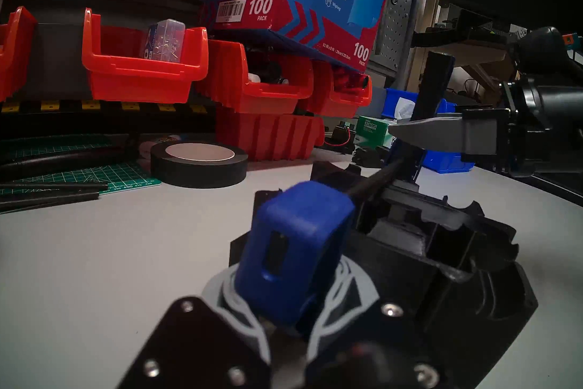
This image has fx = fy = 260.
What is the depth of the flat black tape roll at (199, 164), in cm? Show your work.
Physical span ≈ 10.3 cm
Edge pixels: (150, 164), (247, 166)
Span in pixels = √((247 - 150)² + (166 - 164)²) = 97 px
Depth = focal length · physical span / span in pixels = 260 · 10.3 / 97 = 27.6 cm
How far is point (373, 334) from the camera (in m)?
0.066
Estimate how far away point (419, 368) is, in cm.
5.4
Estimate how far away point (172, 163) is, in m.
0.251
